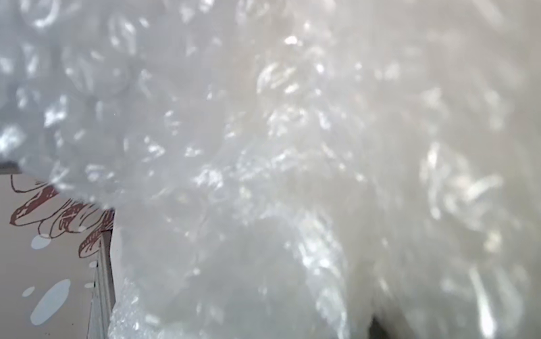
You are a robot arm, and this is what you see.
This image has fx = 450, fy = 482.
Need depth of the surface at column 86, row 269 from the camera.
The depth is 62.6 cm.
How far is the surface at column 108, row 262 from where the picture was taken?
I'd say 56.1 cm.
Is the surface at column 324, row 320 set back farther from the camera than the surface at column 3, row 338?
no
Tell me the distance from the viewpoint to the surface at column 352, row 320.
The surface at column 352, row 320 sits about 9.4 cm away.
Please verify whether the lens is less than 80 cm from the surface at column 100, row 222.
yes
